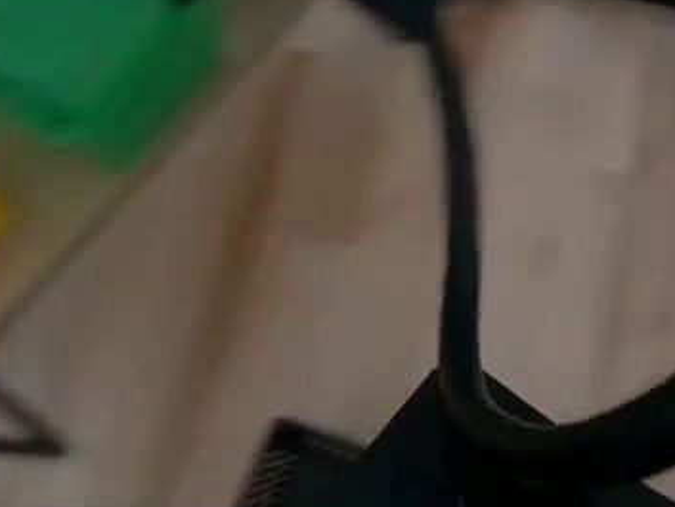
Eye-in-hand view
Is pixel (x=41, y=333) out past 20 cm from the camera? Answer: Yes
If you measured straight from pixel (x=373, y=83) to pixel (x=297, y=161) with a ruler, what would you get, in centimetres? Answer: Just about 8.9 cm.
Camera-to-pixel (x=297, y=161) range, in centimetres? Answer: I'd say 47.3 cm.
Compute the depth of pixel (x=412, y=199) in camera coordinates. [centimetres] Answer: I'd estimate 45.4 cm.
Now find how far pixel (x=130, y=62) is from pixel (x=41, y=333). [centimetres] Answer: Estimated: 24.4 cm.
